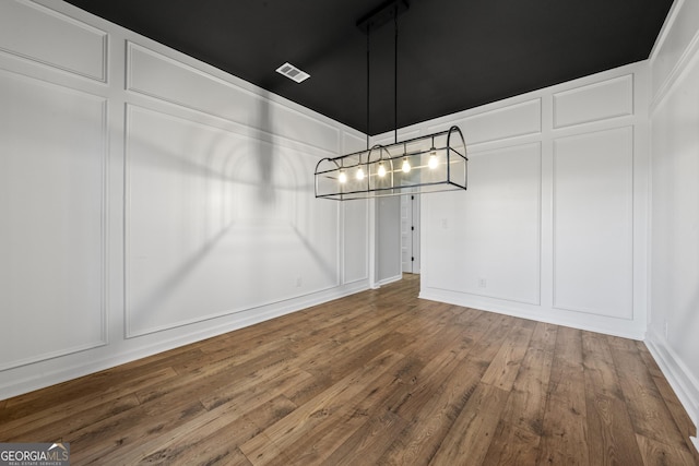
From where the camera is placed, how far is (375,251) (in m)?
5.07

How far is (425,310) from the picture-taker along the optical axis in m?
3.75

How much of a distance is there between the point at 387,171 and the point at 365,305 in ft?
8.09

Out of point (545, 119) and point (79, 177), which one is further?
point (545, 119)

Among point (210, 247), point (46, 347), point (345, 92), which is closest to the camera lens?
point (46, 347)

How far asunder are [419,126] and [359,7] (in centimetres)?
263

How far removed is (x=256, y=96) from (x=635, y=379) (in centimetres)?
453

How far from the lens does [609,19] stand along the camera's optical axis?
2186 mm

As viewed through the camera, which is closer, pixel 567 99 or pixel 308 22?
pixel 308 22

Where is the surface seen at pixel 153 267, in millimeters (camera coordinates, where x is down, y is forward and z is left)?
(325, 2453, 1821)

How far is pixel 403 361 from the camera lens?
2.33 metres

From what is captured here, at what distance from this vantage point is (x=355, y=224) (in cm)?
474

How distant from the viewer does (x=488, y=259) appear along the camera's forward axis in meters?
3.75

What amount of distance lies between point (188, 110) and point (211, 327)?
227 cm

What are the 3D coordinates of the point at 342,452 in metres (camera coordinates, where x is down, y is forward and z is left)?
(1.16, 1.40, 0.04)

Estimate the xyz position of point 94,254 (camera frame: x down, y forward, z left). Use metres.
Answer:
(0.18, 2.16, 2.08)

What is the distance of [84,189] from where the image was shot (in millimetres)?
2102

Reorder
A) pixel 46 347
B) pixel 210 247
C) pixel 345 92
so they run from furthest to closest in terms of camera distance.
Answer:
pixel 345 92 > pixel 210 247 > pixel 46 347

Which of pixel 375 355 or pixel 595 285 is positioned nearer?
pixel 375 355

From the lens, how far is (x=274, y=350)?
2.54 metres

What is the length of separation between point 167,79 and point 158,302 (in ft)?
7.01

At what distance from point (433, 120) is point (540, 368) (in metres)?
3.62

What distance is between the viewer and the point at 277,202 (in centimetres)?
347
